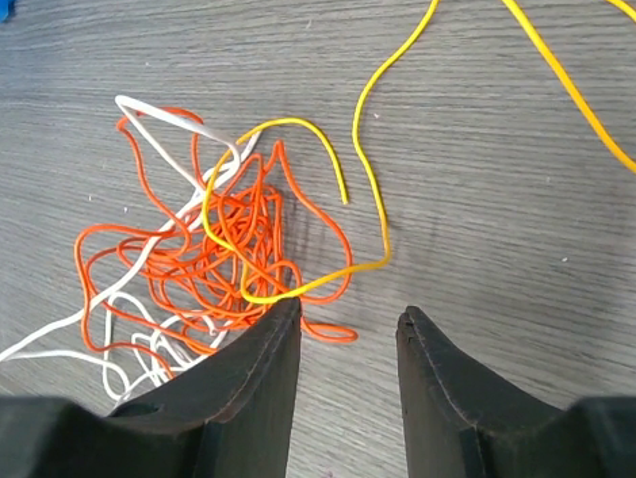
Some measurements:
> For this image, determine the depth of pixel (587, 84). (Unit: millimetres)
It's 159 mm away.
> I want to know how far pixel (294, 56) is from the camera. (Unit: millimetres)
About 228 mm.
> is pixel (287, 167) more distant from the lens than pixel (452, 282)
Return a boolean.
true
